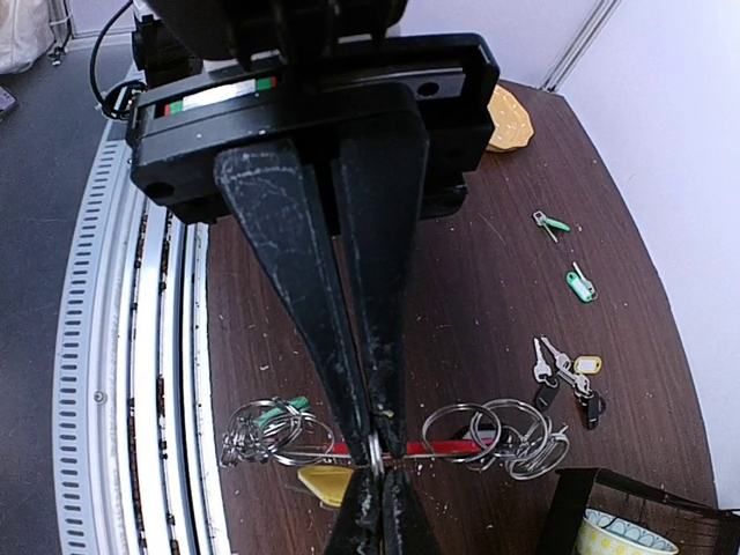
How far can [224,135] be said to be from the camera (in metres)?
0.079

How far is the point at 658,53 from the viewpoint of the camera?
511 millimetres

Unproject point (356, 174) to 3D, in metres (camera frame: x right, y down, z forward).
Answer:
(-0.004, -0.021, 0.080)

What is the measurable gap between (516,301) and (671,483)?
0.375 m

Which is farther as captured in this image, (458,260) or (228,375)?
(458,260)

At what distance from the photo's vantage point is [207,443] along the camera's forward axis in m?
0.302

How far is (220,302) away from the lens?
36.3 cm

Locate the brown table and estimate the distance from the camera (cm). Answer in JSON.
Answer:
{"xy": [497, 301], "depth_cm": 44.9}

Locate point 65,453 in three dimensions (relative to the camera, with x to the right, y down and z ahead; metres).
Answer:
(-0.279, 0.162, 0.251)

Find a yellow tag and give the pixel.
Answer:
[326, 480]

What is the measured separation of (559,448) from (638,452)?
5.99 inches

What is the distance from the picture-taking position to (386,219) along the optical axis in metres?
0.082

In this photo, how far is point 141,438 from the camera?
0.284m

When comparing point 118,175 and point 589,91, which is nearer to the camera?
point 118,175

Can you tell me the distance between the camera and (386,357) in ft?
0.279

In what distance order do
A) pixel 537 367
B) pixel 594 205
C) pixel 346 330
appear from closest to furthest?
pixel 346 330 < pixel 537 367 < pixel 594 205

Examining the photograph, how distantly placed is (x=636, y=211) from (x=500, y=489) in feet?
1.842

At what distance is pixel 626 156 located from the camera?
62.5 cm

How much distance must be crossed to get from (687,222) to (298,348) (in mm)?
637
